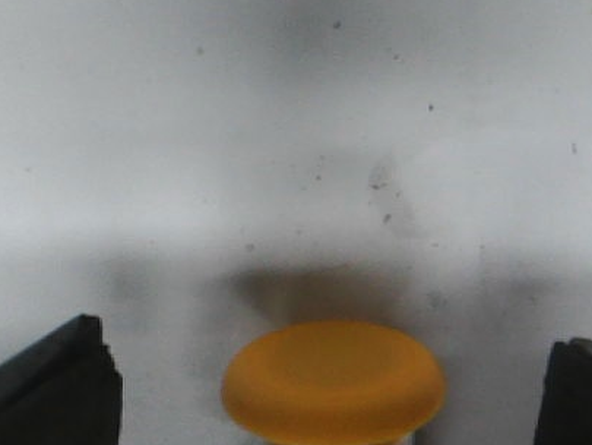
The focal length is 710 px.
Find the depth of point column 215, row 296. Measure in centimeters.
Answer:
13.8
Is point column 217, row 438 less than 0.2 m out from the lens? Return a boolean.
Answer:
true
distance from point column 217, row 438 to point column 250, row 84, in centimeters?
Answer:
6.9
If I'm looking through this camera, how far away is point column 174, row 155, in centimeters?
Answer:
13.3
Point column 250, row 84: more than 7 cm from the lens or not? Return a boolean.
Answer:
true
